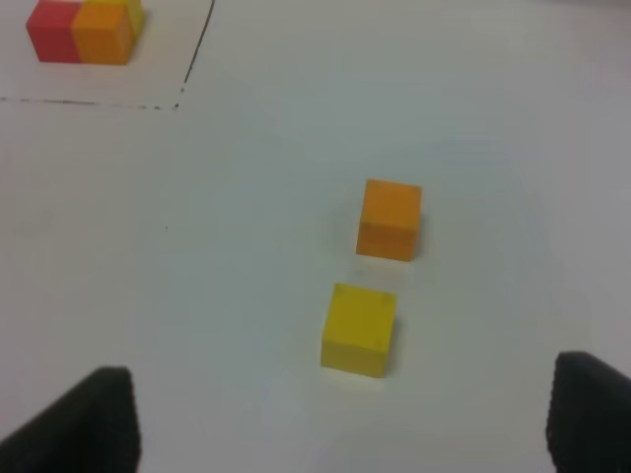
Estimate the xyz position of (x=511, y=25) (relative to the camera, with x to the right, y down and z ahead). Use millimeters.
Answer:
(206, -226, 645)

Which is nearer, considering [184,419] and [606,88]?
[184,419]

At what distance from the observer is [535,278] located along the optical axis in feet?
1.43

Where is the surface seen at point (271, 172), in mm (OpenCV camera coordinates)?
(-38, -54, 499)

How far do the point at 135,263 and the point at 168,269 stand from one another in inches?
0.97

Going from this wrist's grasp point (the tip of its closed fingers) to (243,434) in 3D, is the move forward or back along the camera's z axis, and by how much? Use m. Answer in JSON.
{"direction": "forward", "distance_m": 0.238}

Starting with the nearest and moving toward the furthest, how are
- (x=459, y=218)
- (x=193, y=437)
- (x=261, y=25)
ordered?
(x=193, y=437) → (x=459, y=218) → (x=261, y=25)

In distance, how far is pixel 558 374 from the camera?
0.11 m

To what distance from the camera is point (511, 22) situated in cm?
64.9

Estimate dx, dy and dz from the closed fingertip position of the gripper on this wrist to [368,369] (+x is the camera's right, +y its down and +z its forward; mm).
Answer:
(29, 52, 254)

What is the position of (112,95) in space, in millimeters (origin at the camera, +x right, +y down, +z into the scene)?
(-190, -132, 562)

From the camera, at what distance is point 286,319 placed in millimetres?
408

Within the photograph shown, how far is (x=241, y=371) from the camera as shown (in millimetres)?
383

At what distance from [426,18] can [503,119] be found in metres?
0.17

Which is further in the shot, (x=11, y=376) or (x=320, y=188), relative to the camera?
(x=320, y=188)

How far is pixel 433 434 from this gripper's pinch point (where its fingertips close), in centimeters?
26.4

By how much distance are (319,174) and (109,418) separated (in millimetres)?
404

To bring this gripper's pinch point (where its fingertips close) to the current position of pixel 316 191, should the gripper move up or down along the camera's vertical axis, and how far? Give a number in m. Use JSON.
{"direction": "up", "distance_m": 0.067}

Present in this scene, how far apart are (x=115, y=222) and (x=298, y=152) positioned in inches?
6.31

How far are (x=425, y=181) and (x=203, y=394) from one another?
246mm

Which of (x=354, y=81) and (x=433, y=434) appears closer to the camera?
(x=433, y=434)

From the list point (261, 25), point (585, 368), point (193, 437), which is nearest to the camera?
point (585, 368)

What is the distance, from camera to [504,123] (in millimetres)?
543

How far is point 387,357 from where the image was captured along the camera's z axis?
1.284ft

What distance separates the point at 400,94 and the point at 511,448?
338mm

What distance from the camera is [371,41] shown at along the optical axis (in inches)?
24.53

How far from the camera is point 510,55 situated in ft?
2.00
